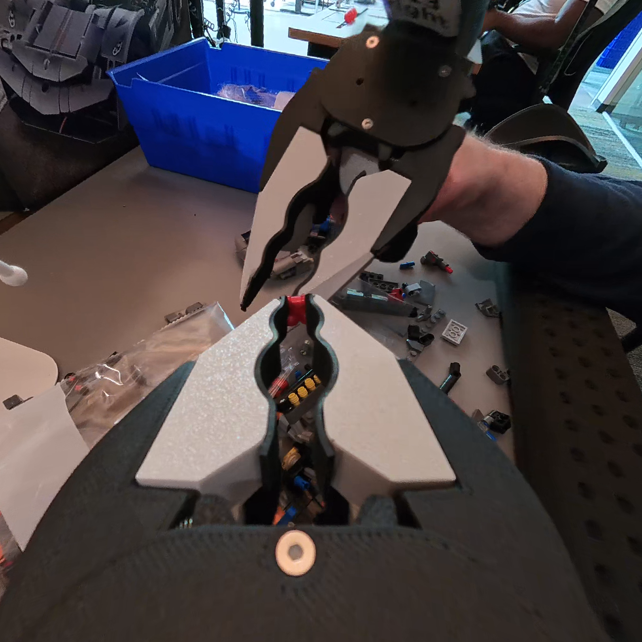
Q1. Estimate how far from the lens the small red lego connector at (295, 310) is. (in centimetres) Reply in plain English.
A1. The small red lego connector at (295, 310) appears at a camera distance of 14.0 centimetres.

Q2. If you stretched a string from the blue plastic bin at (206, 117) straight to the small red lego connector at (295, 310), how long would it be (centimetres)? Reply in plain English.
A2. The estimated distance from the small red lego connector at (295, 310) to the blue plastic bin at (206, 117) is 32.3 centimetres.

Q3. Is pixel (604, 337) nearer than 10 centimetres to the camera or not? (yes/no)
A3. no

